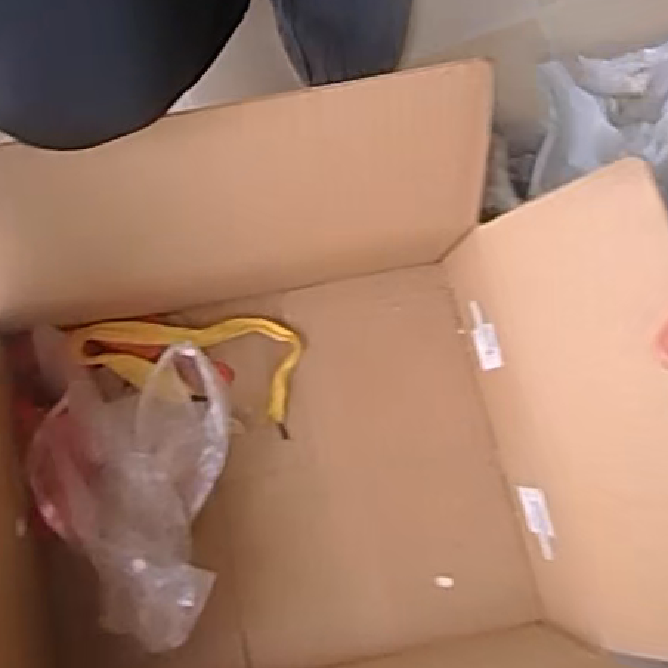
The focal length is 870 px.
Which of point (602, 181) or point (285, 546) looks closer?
point (602, 181)

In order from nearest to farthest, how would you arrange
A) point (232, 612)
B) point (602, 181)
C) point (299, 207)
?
1. point (602, 181)
2. point (299, 207)
3. point (232, 612)

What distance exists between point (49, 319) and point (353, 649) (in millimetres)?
302

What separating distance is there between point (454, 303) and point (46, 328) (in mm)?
303

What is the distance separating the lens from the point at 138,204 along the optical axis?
1.710ft

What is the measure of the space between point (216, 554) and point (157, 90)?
1.180 ft

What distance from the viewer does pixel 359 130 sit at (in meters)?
0.504

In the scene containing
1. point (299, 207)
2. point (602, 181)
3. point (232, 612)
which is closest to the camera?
point (602, 181)

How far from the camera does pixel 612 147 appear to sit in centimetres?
64.6

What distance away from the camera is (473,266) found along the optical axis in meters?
0.611

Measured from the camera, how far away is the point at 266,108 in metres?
0.473

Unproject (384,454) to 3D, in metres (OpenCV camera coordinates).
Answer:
(0.034, 0.083, 0.666)

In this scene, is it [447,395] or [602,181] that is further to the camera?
[447,395]

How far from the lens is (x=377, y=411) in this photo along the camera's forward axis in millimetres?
669

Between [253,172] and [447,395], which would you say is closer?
[253,172]

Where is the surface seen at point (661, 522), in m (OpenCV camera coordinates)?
(0.171, 0.095, 0.513)

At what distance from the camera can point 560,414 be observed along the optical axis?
55.9 cm

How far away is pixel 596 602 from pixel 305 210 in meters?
0.285

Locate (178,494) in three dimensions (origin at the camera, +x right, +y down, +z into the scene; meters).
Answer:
(-0.105, 0.102, 0.588)

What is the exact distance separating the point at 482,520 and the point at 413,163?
27.1cm

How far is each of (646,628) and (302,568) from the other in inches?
8.74

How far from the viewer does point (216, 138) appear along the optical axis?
488 mm

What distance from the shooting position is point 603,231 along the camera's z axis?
50.6 centimetres
